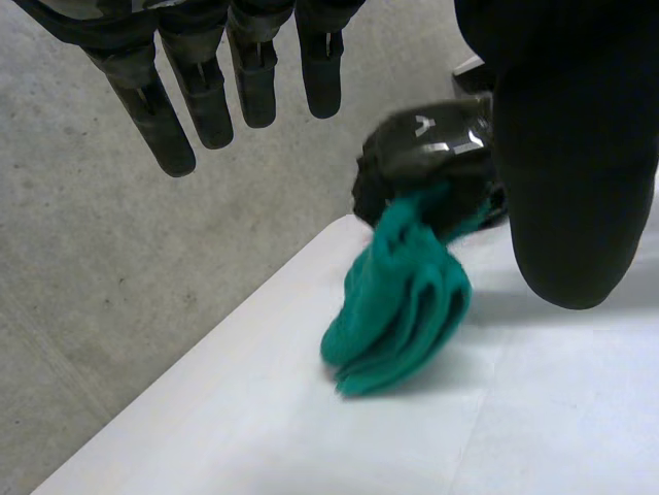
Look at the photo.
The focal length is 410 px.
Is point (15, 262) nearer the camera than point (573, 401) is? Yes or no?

No.

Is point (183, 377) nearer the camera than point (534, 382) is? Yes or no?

No.

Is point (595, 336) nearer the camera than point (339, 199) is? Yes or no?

Yes.

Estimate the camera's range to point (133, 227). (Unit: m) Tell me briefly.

Approximately 0.670 meters.

